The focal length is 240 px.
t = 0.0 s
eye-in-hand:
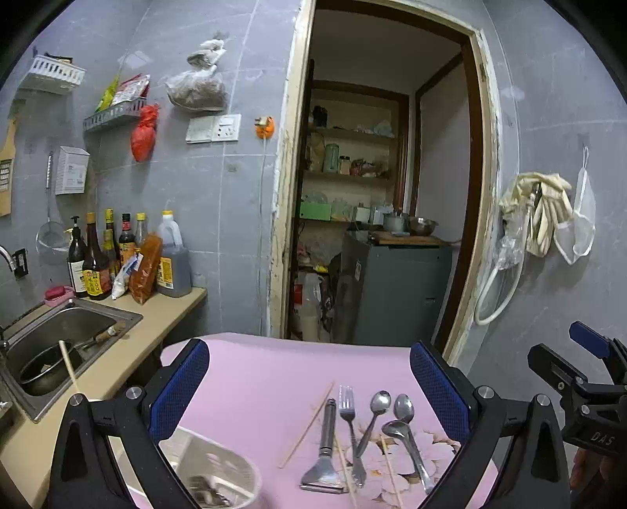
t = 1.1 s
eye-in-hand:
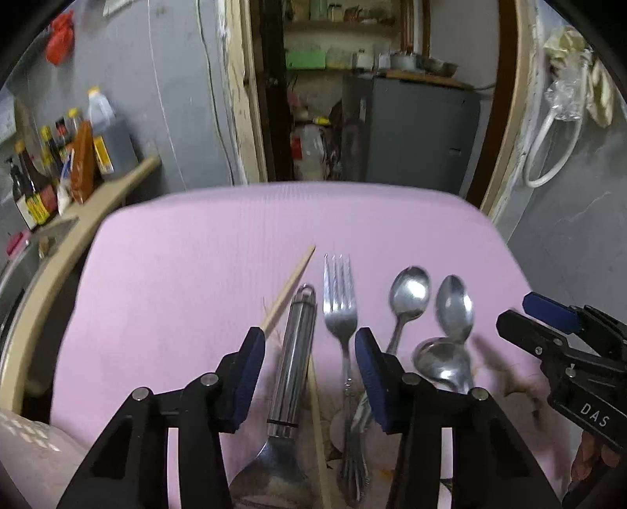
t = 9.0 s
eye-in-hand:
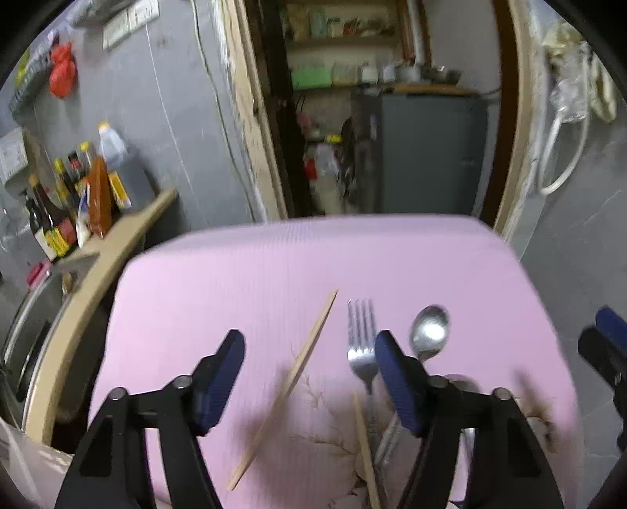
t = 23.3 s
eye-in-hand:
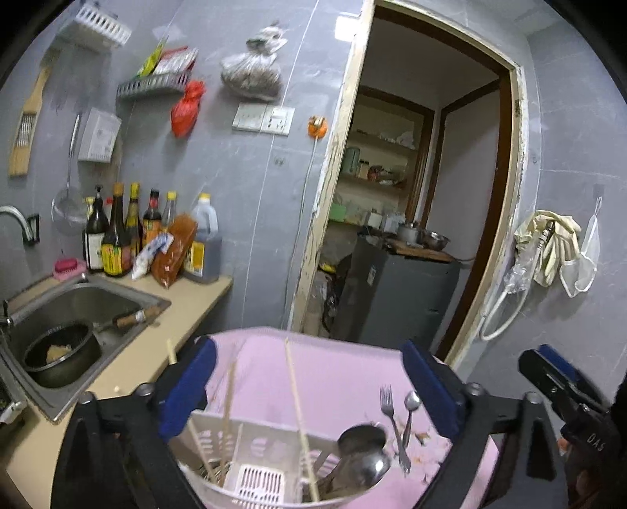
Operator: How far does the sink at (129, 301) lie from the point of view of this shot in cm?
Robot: approximately 47.1 centimeters
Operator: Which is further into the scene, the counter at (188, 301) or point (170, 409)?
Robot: the counter at (188, 301)
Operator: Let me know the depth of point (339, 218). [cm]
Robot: approximately 183.3 centimeters
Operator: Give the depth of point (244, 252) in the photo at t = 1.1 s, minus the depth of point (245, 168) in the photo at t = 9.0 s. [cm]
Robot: -28.8 centimeters
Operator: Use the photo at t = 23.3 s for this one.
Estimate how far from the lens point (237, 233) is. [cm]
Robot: approximately 70.6 centimeters
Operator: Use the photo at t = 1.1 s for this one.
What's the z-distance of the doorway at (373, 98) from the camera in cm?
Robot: approximately 65.3 centimeters
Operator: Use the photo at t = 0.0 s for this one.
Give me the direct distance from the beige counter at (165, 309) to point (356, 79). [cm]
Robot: approximately 210.8 centimeters
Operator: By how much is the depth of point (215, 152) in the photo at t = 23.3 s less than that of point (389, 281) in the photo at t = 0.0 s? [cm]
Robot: 48.7 centimeters
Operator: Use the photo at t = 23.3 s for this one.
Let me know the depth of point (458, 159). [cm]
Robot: approximately 127.8 centimeters
